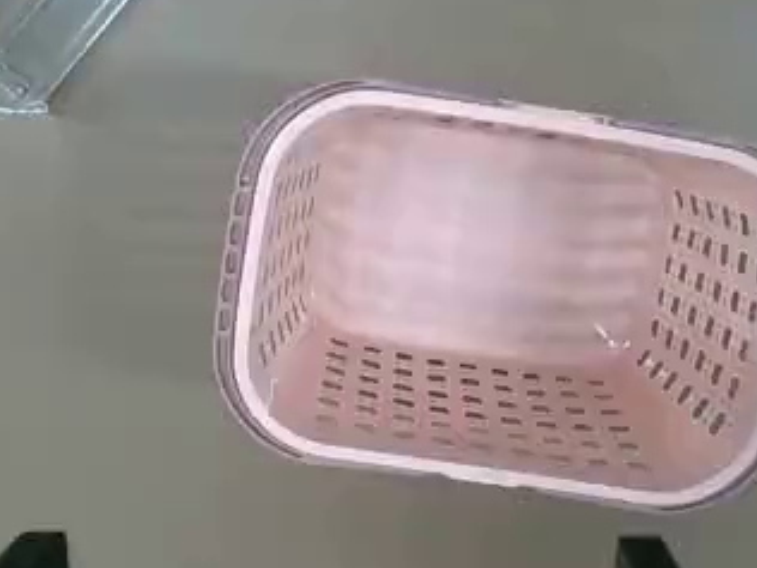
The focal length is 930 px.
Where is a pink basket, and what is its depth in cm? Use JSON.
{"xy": [480, 293], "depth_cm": 64.4}
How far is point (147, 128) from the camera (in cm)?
62.4
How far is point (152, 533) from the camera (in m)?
0.679
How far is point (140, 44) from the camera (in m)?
0.614
